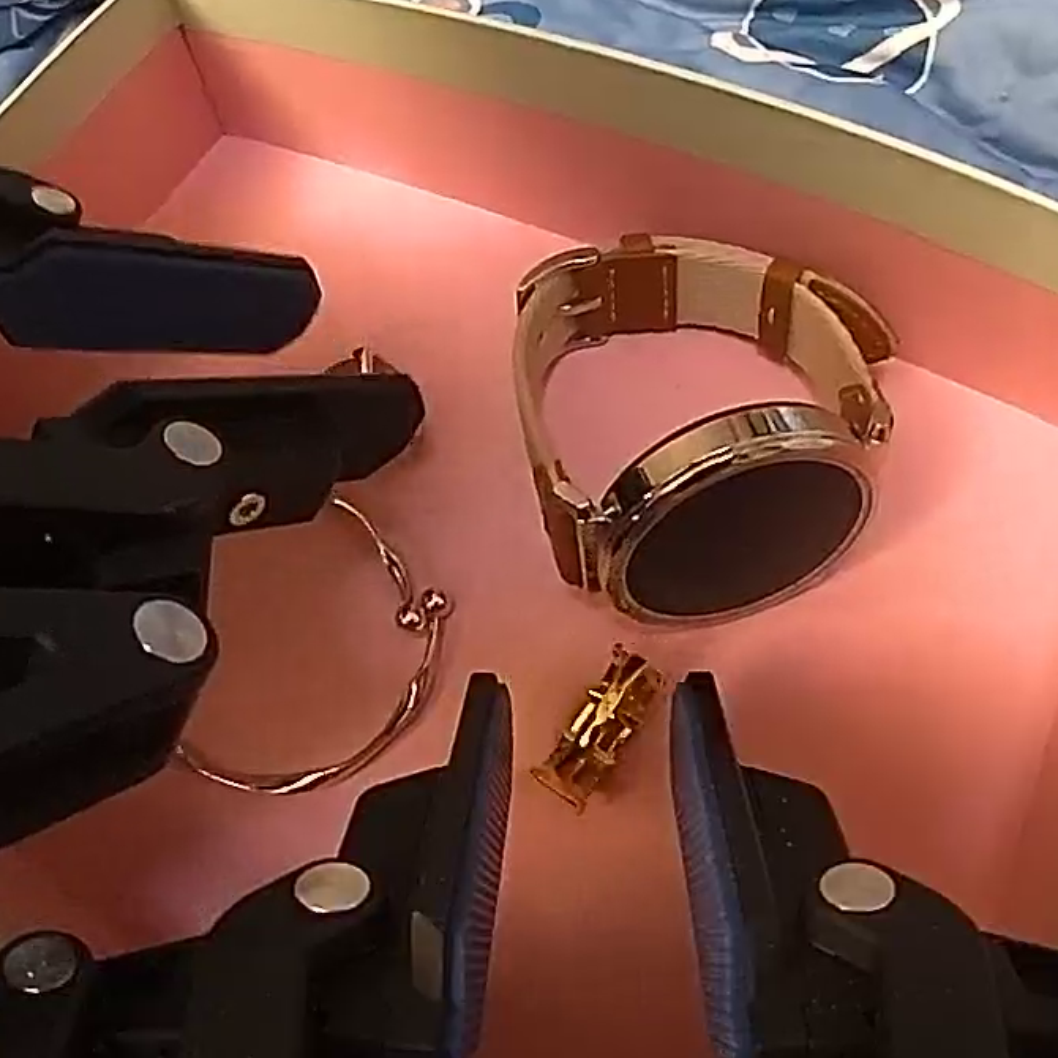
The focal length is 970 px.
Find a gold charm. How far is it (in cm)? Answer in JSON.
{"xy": [608, 717], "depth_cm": 13.6}
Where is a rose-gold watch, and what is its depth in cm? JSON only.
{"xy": [731, 510], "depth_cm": 12.2}
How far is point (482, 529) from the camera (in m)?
0.153
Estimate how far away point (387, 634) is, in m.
0.146
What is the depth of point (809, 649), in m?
0.143
